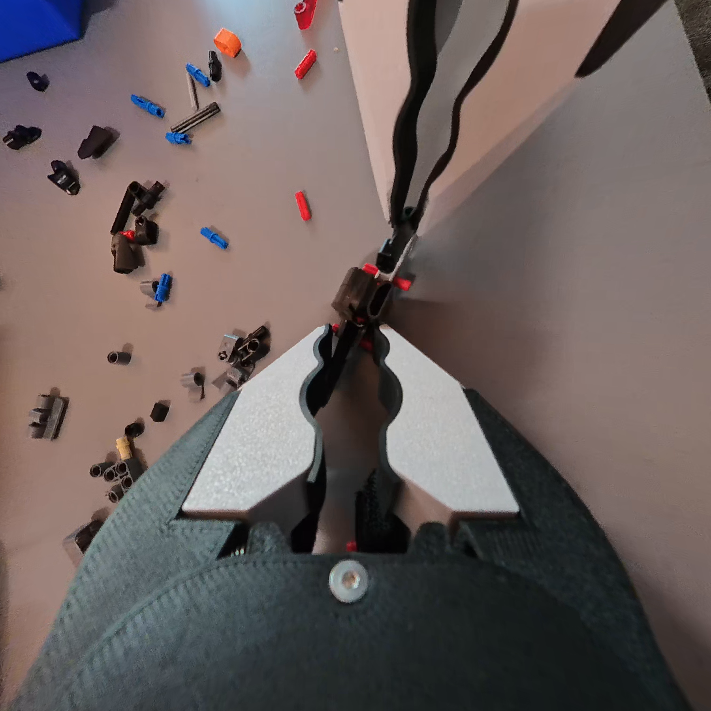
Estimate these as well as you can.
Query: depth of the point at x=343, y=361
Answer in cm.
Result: 14.0 cm from the camera.
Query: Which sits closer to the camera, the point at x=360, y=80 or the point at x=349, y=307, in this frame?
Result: The point at x=360, y=80 sits closer.
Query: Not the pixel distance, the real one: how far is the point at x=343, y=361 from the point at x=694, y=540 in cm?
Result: ~15.2 cm
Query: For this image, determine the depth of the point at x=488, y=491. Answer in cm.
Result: I'd say 6.6 cm.
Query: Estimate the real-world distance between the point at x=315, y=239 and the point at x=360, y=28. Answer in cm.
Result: About 9.0 cm, straight-line.
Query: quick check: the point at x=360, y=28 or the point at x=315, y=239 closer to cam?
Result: Should be the point at x=360, y=28.
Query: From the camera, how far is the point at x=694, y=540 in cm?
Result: The camera is 12.2 cm from the point at x=694, y=540.
